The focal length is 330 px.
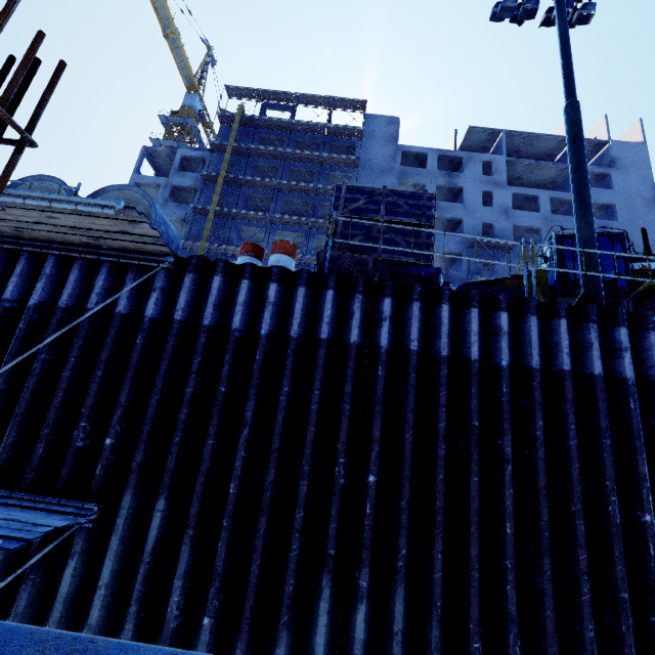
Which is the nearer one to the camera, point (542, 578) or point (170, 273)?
point (542, 578)

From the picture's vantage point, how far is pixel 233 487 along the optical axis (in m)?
4.79

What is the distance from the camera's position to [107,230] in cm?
515

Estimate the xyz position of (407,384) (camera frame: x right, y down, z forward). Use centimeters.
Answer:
(129, 91, 525)

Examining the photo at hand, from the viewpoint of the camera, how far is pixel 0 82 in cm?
181

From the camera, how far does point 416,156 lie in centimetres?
3759

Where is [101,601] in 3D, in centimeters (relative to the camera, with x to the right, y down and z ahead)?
(-301, 366, 438)

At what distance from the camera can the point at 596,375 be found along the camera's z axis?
531 centimetres

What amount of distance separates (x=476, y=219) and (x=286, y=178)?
67.3ft

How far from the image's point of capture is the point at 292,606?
4395mm

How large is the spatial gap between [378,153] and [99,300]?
37254mm

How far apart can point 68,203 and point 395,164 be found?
37.0 metres

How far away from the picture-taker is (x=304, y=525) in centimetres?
469

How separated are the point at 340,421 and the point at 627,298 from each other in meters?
9.41

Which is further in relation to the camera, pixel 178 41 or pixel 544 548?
pixel 178 41

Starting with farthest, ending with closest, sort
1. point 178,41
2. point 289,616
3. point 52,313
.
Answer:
point 178,41 → point 52,313 → point 289,616

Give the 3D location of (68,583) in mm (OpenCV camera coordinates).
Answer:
(-3506, 3465, 4426)

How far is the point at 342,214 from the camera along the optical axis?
7191mm

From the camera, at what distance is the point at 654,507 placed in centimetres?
489

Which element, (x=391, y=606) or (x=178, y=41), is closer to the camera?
(x=391, y=606)

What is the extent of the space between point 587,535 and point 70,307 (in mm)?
8915

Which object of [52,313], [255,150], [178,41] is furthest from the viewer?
[178,41]

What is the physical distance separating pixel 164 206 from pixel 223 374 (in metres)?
35.3
